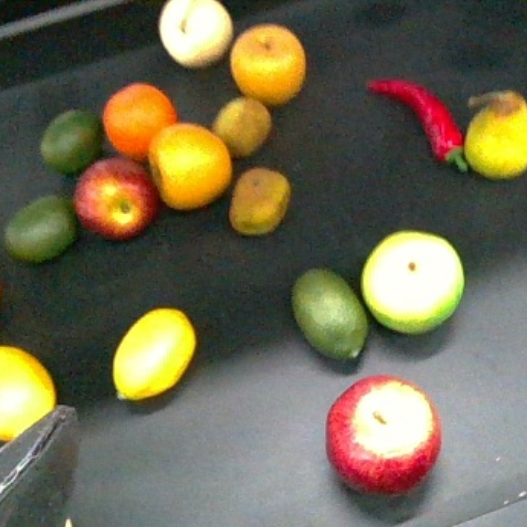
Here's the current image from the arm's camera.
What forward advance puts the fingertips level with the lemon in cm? 33.6
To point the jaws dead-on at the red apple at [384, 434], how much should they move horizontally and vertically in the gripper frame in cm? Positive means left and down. [-5.8, 21.9]
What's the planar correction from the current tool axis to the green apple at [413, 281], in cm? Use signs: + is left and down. [-9.5, 17.0]
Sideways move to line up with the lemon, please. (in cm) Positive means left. 11.7
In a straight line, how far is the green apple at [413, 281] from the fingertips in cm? 41.0
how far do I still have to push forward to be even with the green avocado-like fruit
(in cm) 35.1
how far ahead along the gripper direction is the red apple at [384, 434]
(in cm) 23.4
